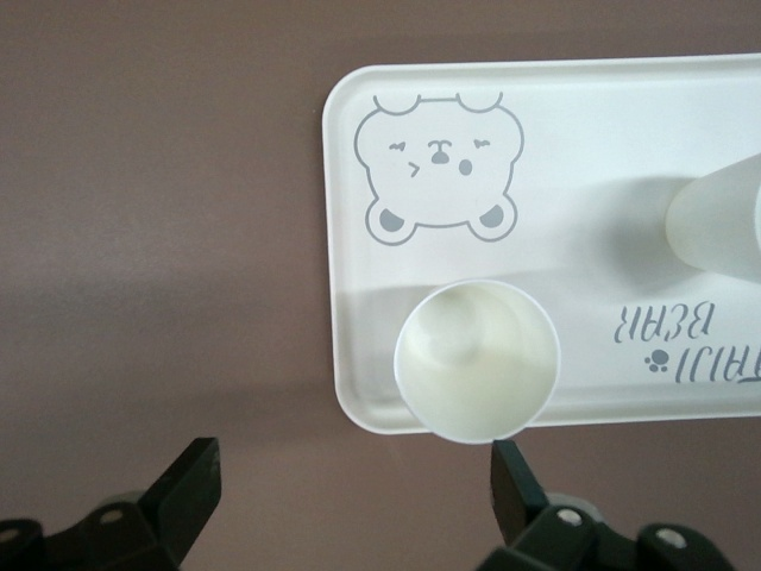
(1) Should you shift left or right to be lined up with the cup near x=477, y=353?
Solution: right
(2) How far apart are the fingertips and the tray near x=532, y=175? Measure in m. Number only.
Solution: 0.206
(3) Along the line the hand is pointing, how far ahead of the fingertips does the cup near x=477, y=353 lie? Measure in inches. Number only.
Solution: 5.1
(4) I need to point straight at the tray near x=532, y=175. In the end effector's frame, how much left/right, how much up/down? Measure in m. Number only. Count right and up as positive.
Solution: [0.101, 0.122]
